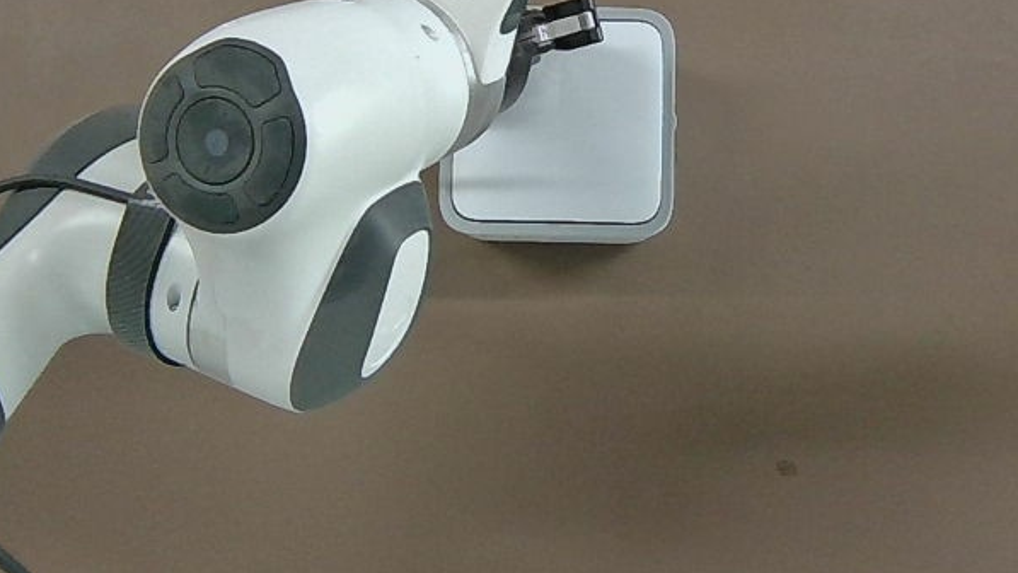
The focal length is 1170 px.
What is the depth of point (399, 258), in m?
0.502
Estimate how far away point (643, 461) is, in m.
0.850
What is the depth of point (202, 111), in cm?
43.3
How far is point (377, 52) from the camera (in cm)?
47.4
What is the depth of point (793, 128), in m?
0.885
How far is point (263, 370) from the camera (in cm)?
48.7
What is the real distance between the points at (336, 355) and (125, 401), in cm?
43.9
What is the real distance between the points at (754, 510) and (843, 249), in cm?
20.1
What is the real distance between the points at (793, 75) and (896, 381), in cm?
23.8
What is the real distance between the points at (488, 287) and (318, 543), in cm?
21.9
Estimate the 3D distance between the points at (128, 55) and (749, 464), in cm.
55.6
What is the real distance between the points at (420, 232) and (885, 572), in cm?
51.8
